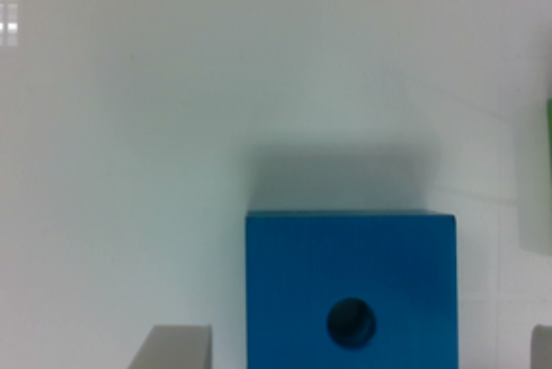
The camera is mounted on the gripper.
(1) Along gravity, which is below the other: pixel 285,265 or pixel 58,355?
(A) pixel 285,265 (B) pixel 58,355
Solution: (B) pixel 58,355
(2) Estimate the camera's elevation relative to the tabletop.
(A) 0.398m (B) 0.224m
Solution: (B) 0.224m
